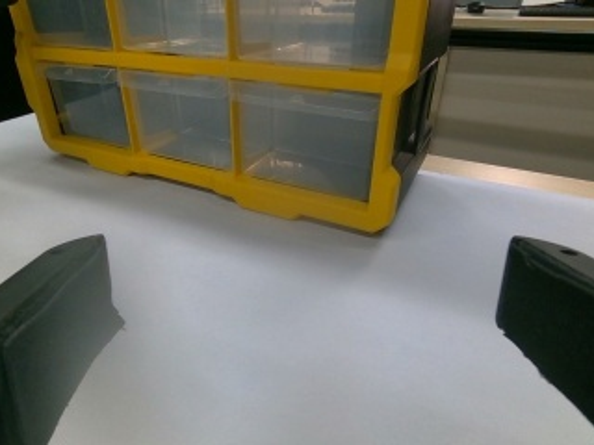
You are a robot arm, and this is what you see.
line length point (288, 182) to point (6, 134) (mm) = 422
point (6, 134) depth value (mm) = 505
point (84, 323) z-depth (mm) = 76
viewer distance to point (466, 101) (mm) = 1026
